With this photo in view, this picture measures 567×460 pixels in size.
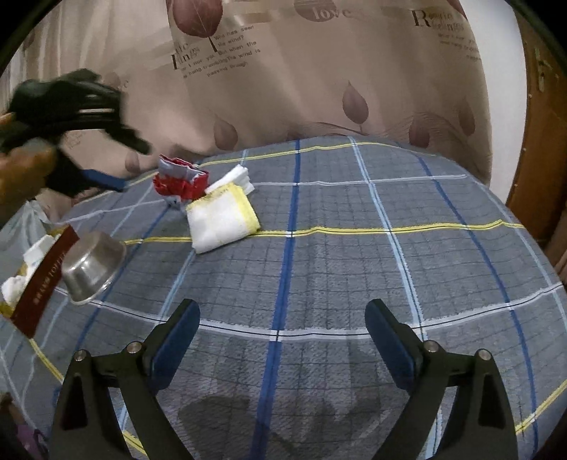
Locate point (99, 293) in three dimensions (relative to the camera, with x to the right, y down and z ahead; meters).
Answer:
(-0.220, 0.064, 0.187)

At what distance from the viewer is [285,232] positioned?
0.221m

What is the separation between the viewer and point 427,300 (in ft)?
0.443

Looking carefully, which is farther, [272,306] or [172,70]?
[172,70]

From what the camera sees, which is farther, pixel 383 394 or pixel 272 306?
pixel 272 306

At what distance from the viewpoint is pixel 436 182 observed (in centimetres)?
24.5

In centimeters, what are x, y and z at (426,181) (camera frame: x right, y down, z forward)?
(20.1, -8.3, 25.0)

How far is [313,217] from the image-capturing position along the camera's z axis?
0.234 m

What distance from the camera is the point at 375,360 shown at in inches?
4.40

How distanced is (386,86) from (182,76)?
0.409m

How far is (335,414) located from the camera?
0.089m

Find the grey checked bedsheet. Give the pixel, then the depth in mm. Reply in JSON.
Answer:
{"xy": [354, 265], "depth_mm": 175}

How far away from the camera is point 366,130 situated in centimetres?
38.5

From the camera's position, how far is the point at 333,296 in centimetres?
15.6

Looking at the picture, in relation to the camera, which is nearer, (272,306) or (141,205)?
(272,306)

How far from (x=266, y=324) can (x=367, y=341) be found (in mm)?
70

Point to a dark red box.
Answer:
[44,283]

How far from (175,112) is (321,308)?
46.2 cm

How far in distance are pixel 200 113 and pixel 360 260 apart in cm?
40.1
